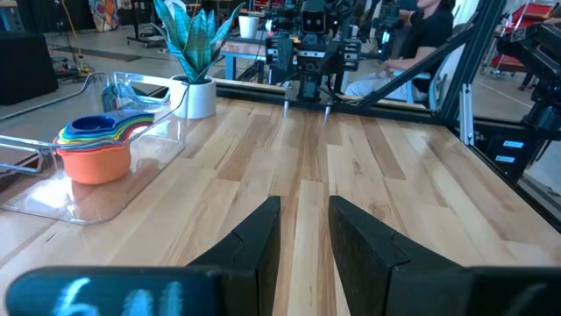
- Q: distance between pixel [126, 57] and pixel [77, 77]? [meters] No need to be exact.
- ~0.77 m.
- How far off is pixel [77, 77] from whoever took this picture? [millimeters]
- ~3450 mm.
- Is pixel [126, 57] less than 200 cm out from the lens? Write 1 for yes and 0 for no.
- 0
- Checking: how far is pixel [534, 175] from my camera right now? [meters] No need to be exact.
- ~2.52 m.
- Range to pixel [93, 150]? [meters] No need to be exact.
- ~0.34 m.
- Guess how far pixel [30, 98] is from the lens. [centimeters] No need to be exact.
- ~274 cm.
